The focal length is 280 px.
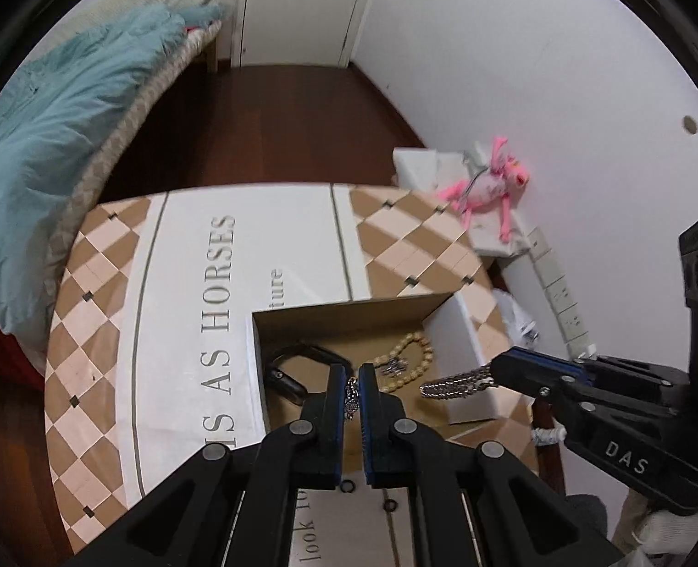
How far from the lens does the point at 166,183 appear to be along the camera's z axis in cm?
87.5

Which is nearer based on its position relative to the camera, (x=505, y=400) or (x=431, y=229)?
(x=505, y=400)

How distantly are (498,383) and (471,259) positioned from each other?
25.8 centimetres

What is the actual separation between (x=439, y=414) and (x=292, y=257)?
8.88 inches

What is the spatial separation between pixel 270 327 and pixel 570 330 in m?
0.812

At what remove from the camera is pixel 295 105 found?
131.9 cm

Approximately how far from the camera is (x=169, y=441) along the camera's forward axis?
18.2 cm

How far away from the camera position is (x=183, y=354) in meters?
0.224

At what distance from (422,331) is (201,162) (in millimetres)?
1101

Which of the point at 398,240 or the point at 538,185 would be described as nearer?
the point at 398,240

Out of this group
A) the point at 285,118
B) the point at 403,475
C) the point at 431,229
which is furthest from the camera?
the point at 285,118

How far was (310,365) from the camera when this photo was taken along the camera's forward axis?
0.247m

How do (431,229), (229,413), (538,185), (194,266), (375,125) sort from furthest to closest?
(375,125), (538,185), (431,229), (194,266), (229,413)

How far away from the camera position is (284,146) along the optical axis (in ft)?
3.616

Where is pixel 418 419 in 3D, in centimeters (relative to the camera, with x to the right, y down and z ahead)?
(6.7, 13.0, 24.2)

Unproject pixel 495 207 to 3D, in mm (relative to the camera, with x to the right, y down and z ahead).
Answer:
(473, -249, 799)

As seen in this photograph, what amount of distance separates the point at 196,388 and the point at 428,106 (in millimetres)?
1382

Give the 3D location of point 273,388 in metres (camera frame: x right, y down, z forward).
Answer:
(-0.063, 0.087, 0.218)

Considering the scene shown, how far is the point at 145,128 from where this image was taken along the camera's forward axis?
1.020 meters

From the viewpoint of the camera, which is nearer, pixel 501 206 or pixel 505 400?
pixel 505 400

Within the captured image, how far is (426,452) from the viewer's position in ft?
0.216

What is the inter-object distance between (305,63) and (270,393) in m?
2.410

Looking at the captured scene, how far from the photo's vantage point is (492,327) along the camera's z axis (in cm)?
31.6
